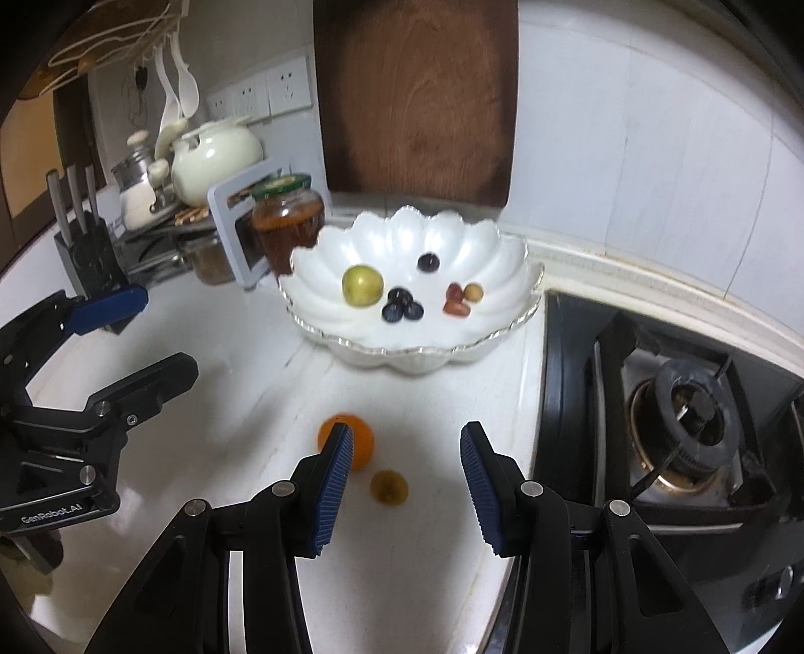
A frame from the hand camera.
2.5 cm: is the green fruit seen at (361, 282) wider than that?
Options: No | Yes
Yes

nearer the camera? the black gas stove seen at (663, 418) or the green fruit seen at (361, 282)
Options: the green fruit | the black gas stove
the black gas stove

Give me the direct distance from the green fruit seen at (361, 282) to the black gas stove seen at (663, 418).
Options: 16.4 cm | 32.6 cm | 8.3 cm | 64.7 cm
32.6 cm

